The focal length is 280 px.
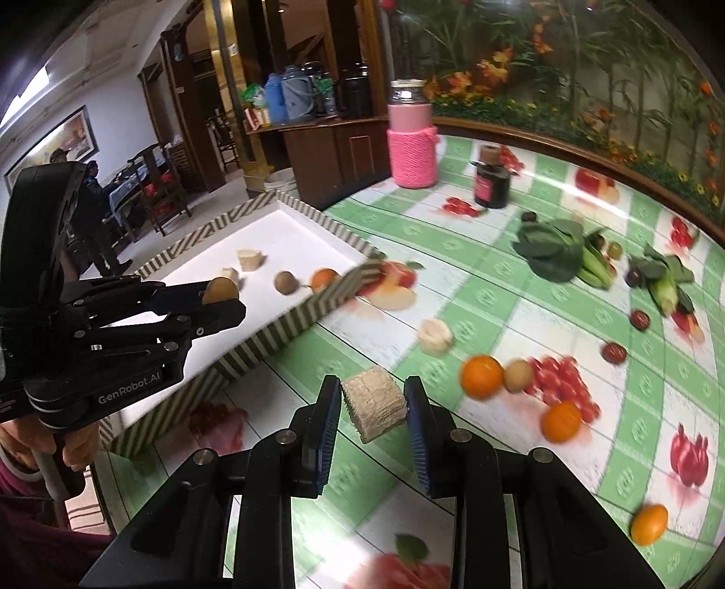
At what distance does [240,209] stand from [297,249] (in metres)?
0.120

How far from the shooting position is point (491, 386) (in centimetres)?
17.2

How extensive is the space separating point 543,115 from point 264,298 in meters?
1.246

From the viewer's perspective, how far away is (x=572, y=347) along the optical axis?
20.0cm

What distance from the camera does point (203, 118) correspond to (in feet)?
7.942

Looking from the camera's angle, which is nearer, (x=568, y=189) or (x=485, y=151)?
(x=485, y=151)

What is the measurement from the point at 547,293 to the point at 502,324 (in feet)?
0.242

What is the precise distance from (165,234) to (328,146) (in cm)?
226.7

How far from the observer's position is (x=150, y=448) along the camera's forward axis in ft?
0.560

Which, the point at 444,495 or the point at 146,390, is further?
the point at 146,390

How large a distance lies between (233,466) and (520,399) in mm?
193

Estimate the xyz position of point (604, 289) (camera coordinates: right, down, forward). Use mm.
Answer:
(272, -26, 238)

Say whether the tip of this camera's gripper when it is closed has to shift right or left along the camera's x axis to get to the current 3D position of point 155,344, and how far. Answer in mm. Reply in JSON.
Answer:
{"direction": "left", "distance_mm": 98}

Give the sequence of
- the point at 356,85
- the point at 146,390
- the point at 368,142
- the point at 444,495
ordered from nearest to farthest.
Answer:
the point at 444,495 → the point at 146,390 → the point at 356,85 → the point at 368,142

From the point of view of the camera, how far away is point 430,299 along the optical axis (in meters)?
0.258

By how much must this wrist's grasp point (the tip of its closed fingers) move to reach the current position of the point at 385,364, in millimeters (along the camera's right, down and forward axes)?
(11, 5, 88)

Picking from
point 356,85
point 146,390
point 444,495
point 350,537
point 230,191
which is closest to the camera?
point 444,495

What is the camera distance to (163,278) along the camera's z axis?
1.009ft

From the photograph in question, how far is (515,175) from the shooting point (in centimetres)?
41.9

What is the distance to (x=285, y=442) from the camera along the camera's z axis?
0.073 metres

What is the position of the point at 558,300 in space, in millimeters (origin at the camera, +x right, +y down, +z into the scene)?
(191, -12, 237)

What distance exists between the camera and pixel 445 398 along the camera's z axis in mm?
192

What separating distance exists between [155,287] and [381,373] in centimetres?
15.7

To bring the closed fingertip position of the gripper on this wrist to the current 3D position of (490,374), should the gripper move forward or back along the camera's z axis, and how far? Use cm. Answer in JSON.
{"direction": "forward", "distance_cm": 4.4}

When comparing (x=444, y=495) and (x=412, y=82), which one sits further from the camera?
(x=412, y=82)

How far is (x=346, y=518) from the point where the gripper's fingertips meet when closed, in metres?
0.095

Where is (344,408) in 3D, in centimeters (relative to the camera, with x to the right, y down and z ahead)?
(-1.9, 7.0, 19.3)
